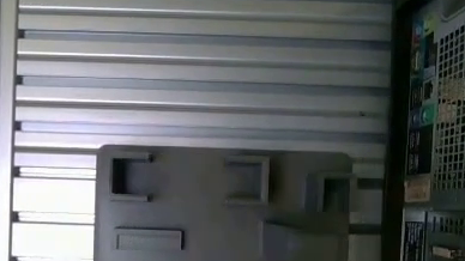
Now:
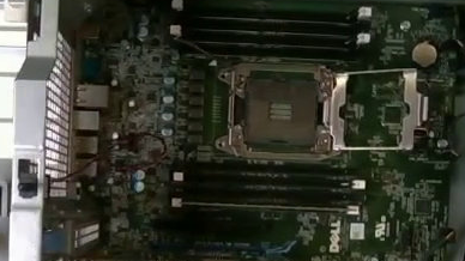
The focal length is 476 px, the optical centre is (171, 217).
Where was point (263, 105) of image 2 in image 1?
out of view
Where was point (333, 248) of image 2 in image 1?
out of view
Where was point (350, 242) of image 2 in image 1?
out of view
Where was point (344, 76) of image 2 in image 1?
out of view
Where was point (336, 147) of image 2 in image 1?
out of view
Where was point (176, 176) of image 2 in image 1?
out of view
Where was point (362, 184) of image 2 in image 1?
out of view
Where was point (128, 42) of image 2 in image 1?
out of view
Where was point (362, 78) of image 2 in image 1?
out of view
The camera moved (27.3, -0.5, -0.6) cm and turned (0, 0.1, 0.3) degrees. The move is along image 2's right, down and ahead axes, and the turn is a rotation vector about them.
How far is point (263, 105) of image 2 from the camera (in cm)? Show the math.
Match in image 1: out of view, so can't triangulate
Depth: about 38.5 cm
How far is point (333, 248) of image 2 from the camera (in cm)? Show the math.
Match in image 1: out of view, so can't triangulate
Depth: about 39.1 cm
